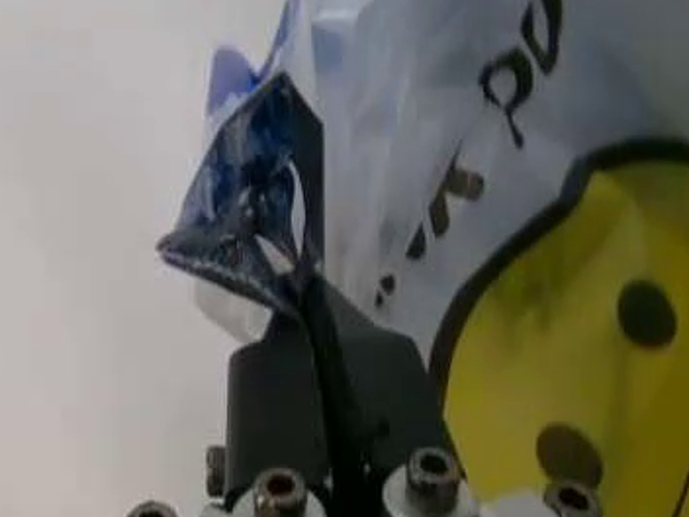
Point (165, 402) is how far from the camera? 43 cm.
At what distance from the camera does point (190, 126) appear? 36 cm.
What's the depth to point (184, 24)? 34 cm.
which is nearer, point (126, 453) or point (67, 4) Point (67, 4).
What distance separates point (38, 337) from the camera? 47 cm.
